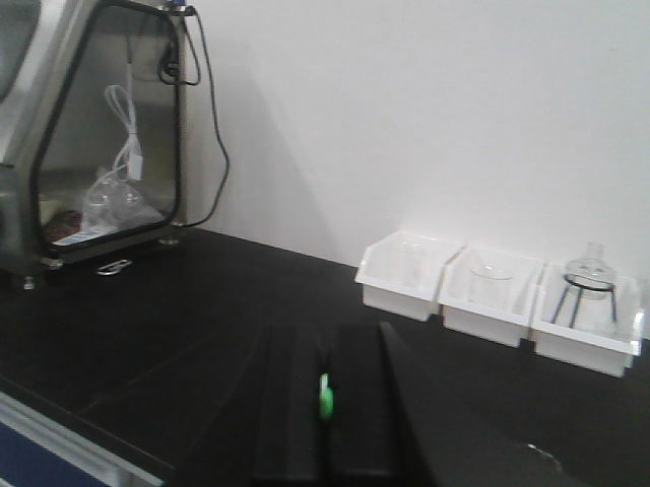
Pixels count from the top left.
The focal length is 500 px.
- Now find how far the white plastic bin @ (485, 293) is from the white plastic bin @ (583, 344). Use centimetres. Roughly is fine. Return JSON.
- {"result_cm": 18}
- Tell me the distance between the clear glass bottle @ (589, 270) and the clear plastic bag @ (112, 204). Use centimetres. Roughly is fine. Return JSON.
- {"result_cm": 96}
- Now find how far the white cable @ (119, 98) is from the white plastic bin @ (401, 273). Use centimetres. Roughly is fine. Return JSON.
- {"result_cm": 72}
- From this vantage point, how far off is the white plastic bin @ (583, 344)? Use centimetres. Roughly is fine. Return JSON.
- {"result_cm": 82}
